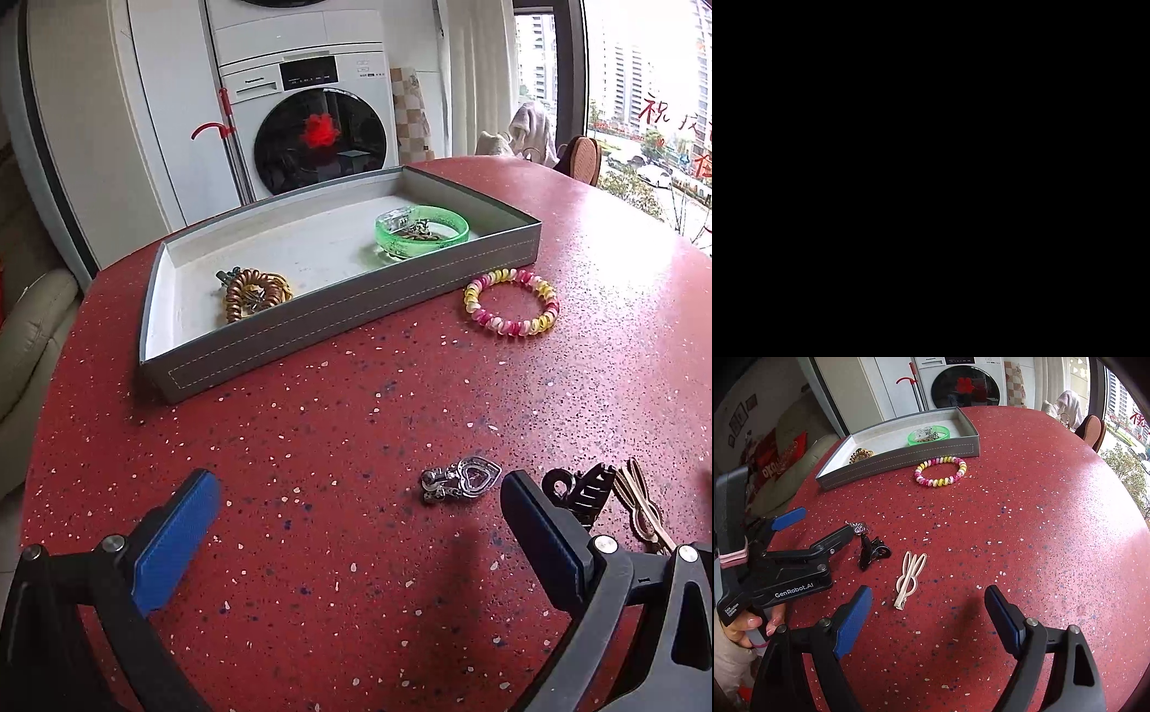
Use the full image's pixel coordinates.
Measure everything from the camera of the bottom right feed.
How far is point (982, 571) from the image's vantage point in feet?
0.457

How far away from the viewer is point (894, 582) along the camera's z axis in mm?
151

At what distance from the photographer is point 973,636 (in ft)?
0.372

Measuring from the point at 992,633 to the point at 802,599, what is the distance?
21.8 cm

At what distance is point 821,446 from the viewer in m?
0.764

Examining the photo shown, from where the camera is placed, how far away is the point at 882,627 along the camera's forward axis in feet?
0.430

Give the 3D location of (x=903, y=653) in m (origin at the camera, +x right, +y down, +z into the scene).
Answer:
(-0.020, 0.090, 0.117)

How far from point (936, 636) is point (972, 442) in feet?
0.791

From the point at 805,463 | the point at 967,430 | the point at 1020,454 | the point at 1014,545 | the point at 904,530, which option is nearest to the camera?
the point at 1014,545

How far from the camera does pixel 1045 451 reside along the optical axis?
0.210 m

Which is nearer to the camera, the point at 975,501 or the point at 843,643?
the point at 843,643

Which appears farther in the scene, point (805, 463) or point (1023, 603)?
point (805, 463)

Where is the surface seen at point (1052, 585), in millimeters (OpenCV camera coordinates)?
(111, 38, 115)

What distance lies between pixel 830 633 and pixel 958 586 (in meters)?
0.104

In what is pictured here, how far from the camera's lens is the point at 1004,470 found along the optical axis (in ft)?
0.653

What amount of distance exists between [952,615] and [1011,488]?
160mm

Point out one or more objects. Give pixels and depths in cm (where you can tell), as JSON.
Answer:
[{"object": "red speckled table", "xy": [1027, 535], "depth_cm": 14.5}, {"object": "silver heart charm", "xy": [860, 527], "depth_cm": 19.1}, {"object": "pink-yellow coil bracelet", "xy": [940, 471]}, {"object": "grey tray", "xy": [905, 459], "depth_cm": 23.1}, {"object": "beige rabbit hair clip", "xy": [909, 579], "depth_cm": 14.7}, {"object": "green bangle", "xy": [929, 435]}]

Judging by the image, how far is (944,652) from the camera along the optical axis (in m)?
0.111
